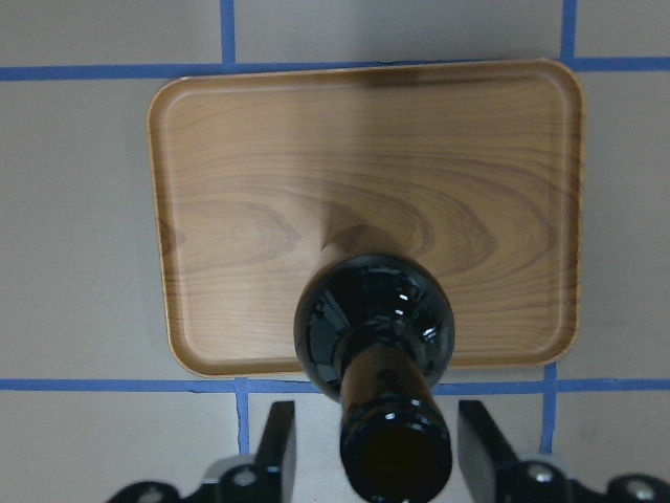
(1) I'm wondering how far the wooden tray at x=315, y=178 is from the point at x=537, y=322. Don't use digits.
Solution: twenty centimetres
(2) Range to the wooden tray at x=315, y=178? Don't use digits.
Solution: thirty-six centimetres
(3) Is the point at x=575, y=24 set back farther from the camera than the point at x=75, y=458? True or false?
Solution: false
(4) For the log: distance between the point at x=152, y=390 and the point at x=469, y=189? Don't use digits.
Solution: twenty-nine centimetres
(5) How far would I have to move to get from the point at x=75, y=458 to the point at x=90, y=318 in a straight line? Don't use digits.
Solution: twelve centimetres
(6) distance camera the point at x=152, y=390
Don't use digits.
Solution: thirty-nine centimetres
(7) From where this photo was taken, how far away is the point at x=469, y=189? Don't use digits.
Solution: thirty-six centimetres
(8) How far off is the point at x=539, y=265 from whoever took this picture? Don't use digits.
Solution: thirty-six centimetres
